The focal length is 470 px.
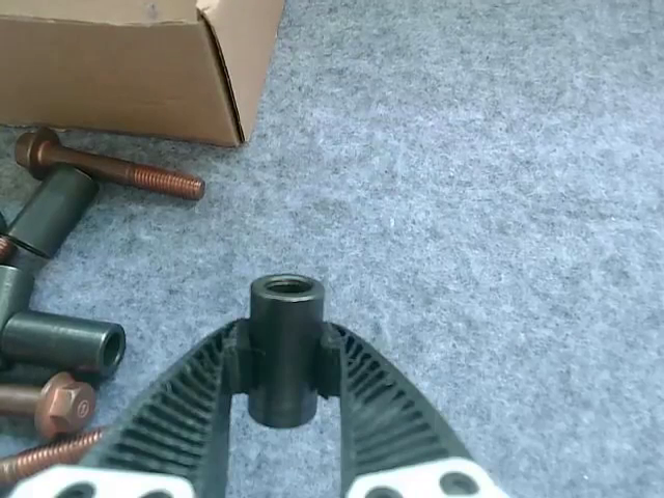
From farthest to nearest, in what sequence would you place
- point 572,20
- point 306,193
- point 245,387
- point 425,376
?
point 572,20
point 306,193
point 425,376
point 245,387

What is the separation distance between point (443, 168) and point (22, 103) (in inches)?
6.49

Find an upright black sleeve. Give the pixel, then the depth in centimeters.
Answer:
(281, 307), 10.9 centimeters

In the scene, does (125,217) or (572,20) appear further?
(572,20)

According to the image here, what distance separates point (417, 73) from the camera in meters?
0.207

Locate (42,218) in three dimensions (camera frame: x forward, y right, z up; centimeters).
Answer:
(16.4, -9.7, 0.7)

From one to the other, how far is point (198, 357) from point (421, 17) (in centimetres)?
18.7

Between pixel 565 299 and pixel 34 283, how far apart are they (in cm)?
18.7

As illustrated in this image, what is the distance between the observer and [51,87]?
17.1cm

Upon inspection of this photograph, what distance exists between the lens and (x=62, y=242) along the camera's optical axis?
0.170 m

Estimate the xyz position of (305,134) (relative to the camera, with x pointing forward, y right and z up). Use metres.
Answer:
(0.194, -0.007, 0.043)

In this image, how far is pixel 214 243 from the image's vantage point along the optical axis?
0.175 meters

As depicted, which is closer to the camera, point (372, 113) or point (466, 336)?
point (466, 336)

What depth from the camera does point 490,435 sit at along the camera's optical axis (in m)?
0.147

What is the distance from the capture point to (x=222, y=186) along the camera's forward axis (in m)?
0.184

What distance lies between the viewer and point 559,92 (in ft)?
0.660

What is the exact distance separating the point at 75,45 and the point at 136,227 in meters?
0.064

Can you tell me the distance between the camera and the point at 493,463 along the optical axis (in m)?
0.144
